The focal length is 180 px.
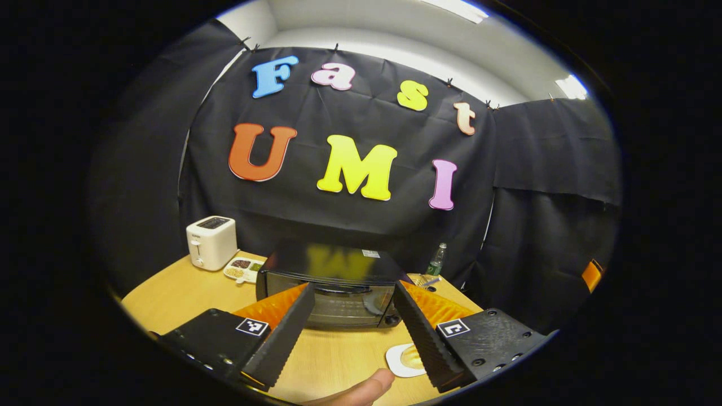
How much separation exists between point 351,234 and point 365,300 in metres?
0.489

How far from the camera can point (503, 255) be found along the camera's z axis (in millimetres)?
756

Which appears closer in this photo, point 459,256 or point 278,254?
point 278,254

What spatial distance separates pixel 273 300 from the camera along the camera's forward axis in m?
0.105

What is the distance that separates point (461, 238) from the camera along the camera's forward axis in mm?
938

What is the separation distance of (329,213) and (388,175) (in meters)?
0.347

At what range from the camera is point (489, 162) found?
35.66 inches

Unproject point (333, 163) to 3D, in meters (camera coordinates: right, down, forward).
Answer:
(-0.114, -0.225, 0.799)

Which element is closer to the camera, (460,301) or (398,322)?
(398,322)

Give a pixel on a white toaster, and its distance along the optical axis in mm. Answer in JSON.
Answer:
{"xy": [211, 242], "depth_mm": 426}

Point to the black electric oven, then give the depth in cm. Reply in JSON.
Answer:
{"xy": [333, 282], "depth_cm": 31.7}

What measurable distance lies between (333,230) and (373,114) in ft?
2.307

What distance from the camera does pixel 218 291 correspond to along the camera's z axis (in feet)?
1.186

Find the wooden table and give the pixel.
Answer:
[169,296]

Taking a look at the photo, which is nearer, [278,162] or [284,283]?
[284,283]

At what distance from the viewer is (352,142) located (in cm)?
80.8

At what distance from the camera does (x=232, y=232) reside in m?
0.589

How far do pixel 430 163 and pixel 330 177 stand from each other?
0.516 meters

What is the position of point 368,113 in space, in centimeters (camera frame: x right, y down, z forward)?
(5.3, -55.3, 82.3)

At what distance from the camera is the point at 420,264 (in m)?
0.910
